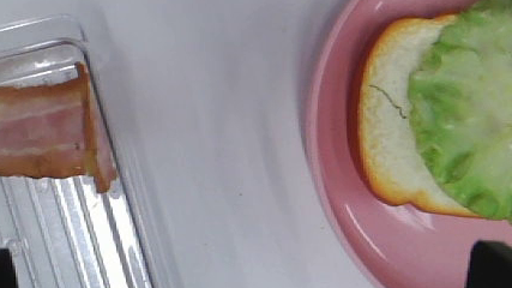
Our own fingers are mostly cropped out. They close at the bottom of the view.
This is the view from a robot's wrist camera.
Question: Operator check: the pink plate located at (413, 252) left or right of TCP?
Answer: Right.

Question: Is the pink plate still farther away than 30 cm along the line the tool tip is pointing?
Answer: No.

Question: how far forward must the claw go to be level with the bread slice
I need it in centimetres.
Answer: About 16.5 cm.

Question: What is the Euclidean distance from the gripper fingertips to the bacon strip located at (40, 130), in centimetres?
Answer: About 19.3 cm.

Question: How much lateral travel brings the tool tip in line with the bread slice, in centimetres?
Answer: Right 8.2 cm.

